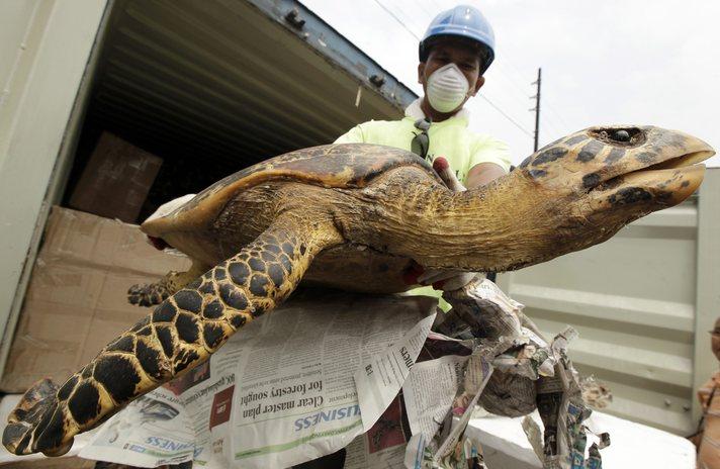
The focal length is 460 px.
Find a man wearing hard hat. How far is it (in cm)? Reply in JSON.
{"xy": [446, 100], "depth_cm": 150.4}
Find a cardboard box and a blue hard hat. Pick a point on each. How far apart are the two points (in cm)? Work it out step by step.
Cardboard box: pixel (115, 180), depth ≈ 285.3 cm
Blue hard hat: pixel (461, 28), depth ≈ 153.8 cm
Gap in the image plane ≈ 190.6 cm
Depth gap = 285.3 − 153.8 = 131.5 cm
Total distance = √(gap in the image plane² + depth gap²) = √(190.6² + 131.5²) = 231.6 cm
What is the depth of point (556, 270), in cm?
242.7
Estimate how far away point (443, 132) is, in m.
1.493
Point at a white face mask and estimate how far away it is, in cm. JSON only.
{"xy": [447, 88], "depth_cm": 148.2}
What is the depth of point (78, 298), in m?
1.794
